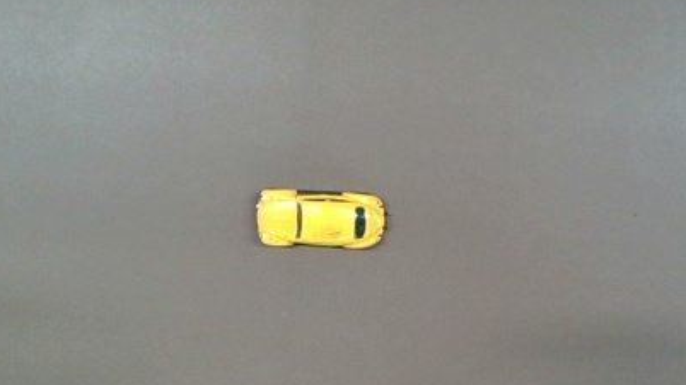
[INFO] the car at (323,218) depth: 20.9 in
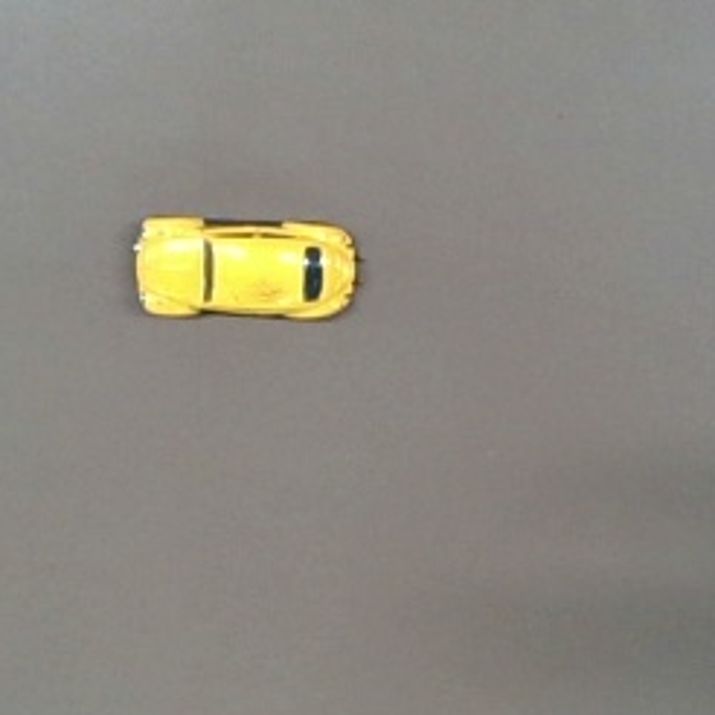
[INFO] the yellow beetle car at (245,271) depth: 20.7 in
